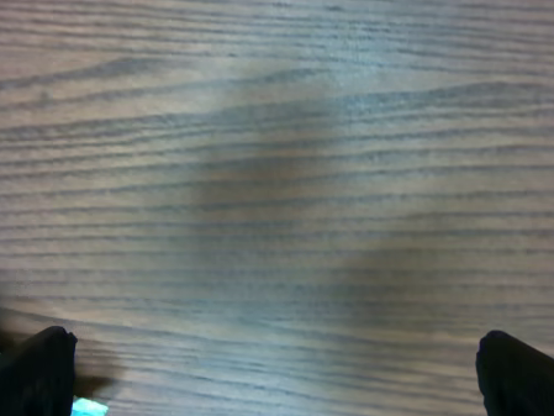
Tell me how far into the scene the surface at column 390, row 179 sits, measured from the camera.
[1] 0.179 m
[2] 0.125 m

1

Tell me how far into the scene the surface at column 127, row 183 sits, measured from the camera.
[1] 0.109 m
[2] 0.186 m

2

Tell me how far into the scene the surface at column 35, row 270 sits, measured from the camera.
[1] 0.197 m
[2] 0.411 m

1

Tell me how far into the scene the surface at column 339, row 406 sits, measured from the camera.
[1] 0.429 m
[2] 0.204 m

2

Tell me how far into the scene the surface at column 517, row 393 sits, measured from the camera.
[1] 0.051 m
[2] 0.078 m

2

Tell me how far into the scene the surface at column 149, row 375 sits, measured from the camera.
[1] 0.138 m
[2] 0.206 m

2

